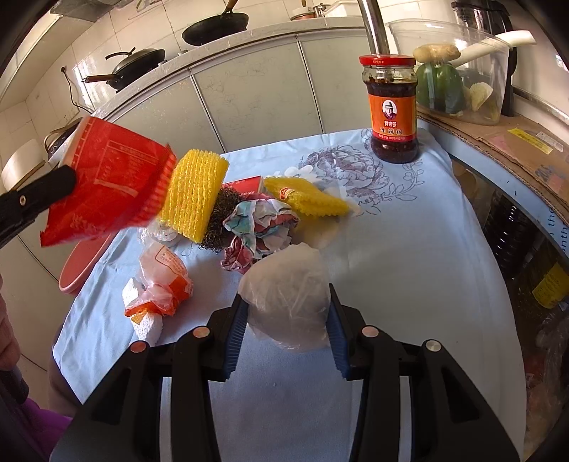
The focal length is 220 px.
| farther from viewpoint the blue cloth at pixel (413,262) vs the white plastic bag at pixel (285,289) | blue cloth |
